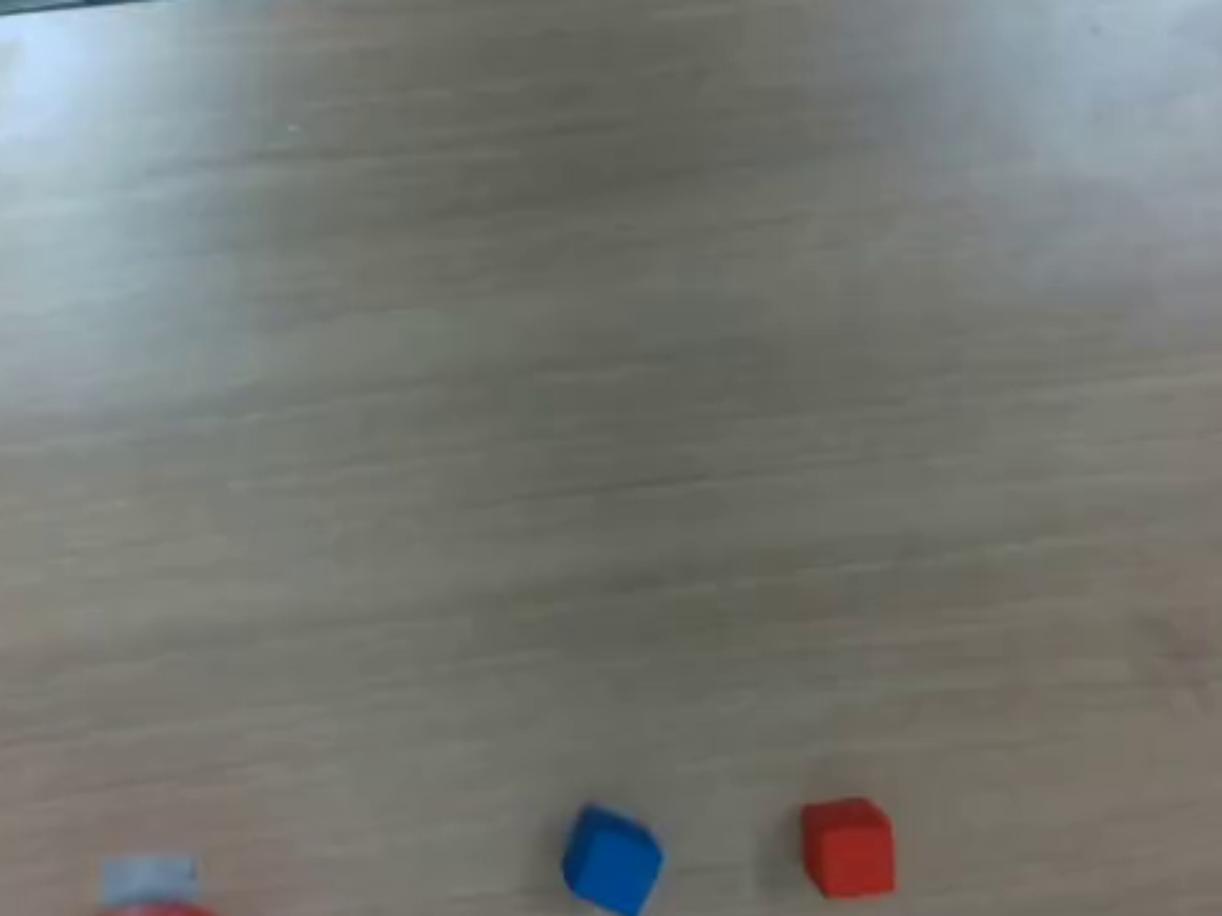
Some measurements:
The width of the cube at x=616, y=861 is 0.03 m.
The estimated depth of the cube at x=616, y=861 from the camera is 0.54 m.
